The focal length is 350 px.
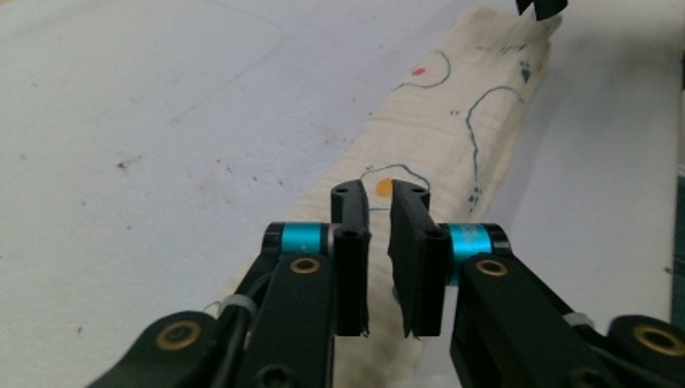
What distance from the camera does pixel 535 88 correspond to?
0.808ft

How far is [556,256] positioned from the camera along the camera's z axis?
0.16 meters

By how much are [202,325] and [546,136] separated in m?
0.23

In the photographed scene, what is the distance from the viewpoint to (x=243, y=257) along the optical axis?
6.23 inches

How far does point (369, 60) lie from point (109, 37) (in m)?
0.21

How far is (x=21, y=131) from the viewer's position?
0.21 m

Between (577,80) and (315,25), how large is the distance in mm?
209

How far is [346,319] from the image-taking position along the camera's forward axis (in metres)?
0.08

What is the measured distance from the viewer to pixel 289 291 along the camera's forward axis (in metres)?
0.06

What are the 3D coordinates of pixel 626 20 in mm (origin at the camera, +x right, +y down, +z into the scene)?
(265, -161, 323)

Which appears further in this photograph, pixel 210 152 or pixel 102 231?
pixel 210 152

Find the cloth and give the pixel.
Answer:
(451, 113)

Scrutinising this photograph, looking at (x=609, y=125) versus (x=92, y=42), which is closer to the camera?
(x=609, y=125)

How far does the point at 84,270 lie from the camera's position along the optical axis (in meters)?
0.15

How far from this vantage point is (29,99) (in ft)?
0.74

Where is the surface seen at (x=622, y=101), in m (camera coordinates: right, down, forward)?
(0.197, -0.064, 0.243)

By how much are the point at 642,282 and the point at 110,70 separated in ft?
1.11

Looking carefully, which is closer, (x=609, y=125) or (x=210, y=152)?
(x=210, y=152)
